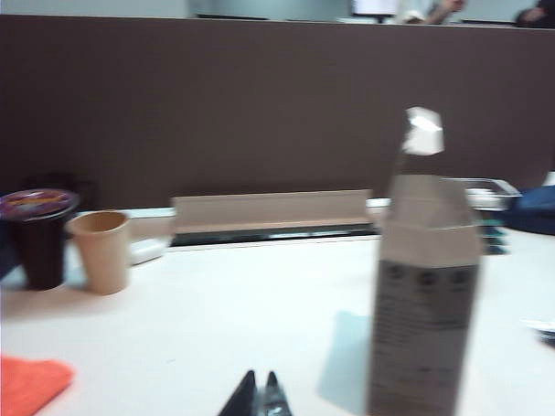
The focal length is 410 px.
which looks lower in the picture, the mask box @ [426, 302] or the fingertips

The fingertips.

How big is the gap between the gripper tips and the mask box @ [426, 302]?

238 mm.

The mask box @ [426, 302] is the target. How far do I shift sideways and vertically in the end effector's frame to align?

Right by 101 mm / down by 123 mm.

